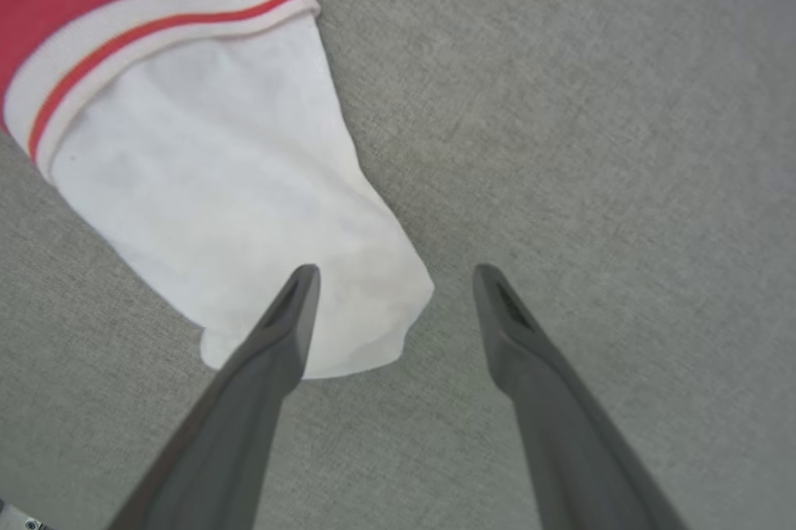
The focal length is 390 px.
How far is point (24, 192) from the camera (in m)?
0.135
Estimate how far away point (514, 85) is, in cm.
14.4
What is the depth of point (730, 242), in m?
0.160
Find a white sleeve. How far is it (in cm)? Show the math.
Position in the image: (208, 173)
Edge pixels: (134, 270), (359, 169)
Span in pixels = sqrt((359 - 134)**2 + (270 - 169)**2) = 247 px
Real span ~ 8.9 cm
Distance = focal length * real span / span in pixels = 390 * 8.9 / 247 = 14.1 cm
